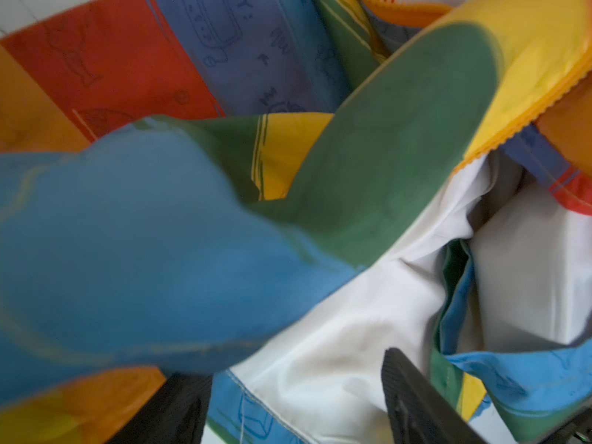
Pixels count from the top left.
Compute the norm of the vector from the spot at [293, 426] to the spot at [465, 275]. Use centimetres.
~14.9 cm

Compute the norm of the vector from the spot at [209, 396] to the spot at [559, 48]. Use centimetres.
~16.7 cm

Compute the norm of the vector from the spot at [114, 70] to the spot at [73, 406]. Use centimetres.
~12.8 cm

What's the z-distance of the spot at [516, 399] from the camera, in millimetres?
~149 mm

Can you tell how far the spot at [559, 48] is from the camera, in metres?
~0.082 m

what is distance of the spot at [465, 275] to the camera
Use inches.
~7.0 in

